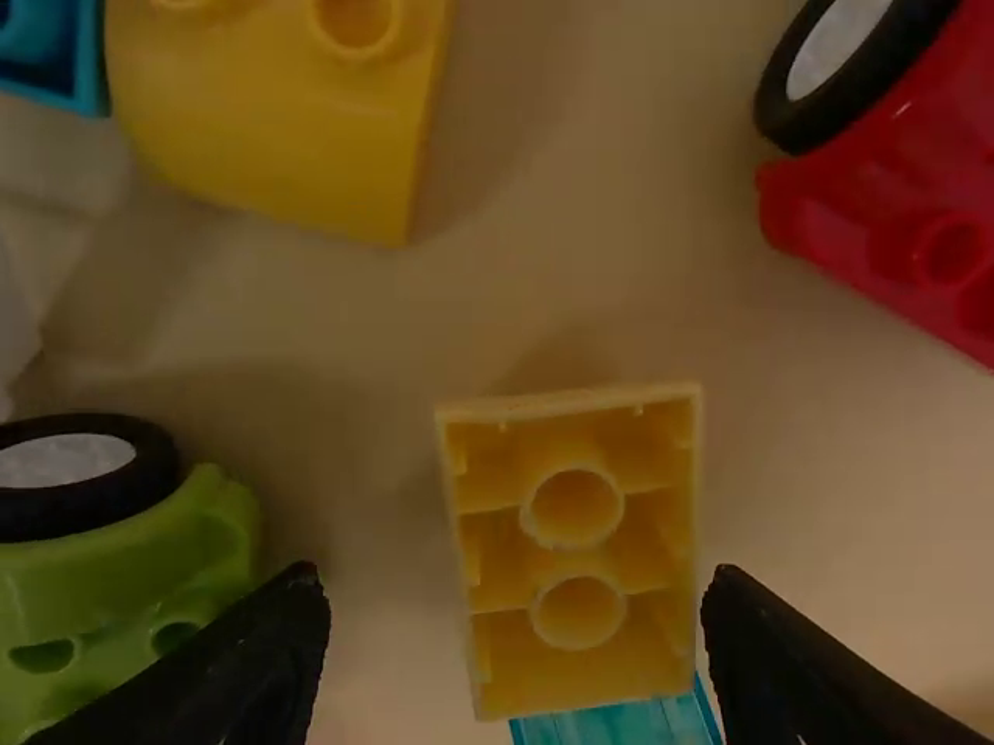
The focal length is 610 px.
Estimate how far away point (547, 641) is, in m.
0.083
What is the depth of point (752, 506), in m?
0.105
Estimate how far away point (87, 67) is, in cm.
6.1
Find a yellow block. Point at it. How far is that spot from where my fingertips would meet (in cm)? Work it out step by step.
Where the fingertips would meet: at (513, 598), depth: about 9.5 cm
Yellow block: at (284, 109), depth: about 6.3 cm
Forward = object depth - fingertip depth = 6.3 - 9.5 = -3.2 cm
Right of the fingertips: about -2.4 cm
Down from the fingertips: about -6.2 cm
Straight-line distance = sqrt(forward^2 + right^2 + down^2) = sqrt((-3.2)^2 + (-2.4)^2 + (-6.2)^2) = 7.4 cm
